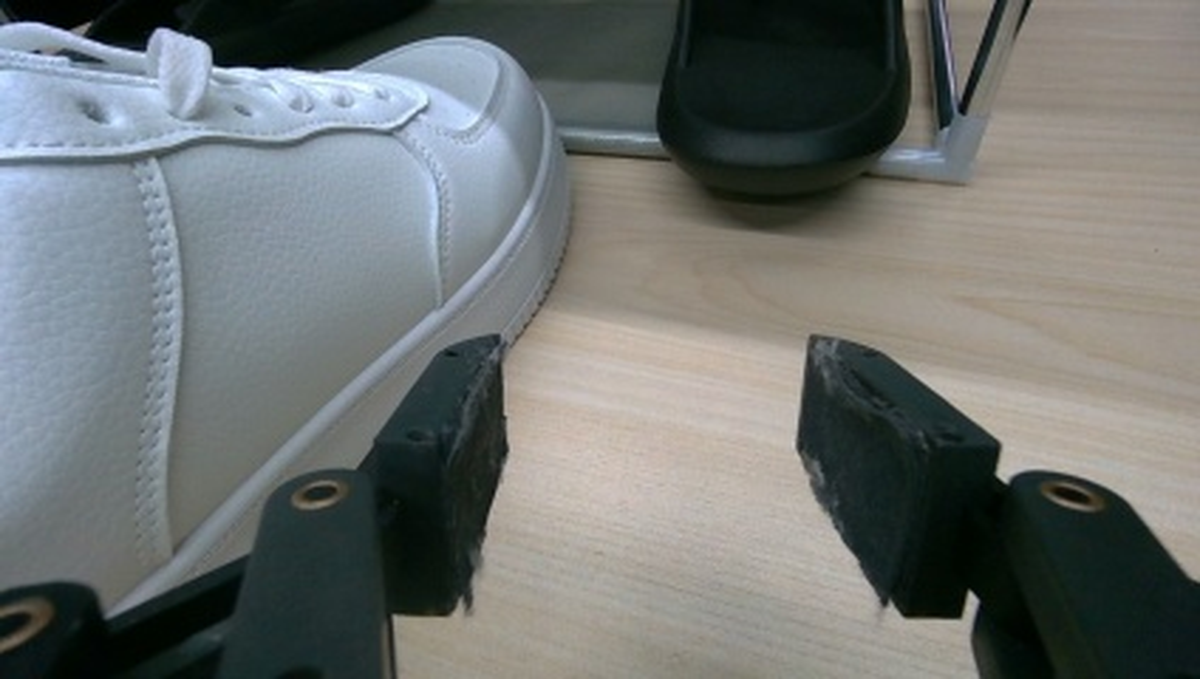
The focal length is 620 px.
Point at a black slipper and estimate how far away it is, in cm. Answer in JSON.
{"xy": [785, 80], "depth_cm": 23.4}
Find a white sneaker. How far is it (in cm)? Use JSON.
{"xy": [275, 227], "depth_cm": 12.4}
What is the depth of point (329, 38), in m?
0.391
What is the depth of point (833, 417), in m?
0.089
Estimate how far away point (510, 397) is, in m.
0.182
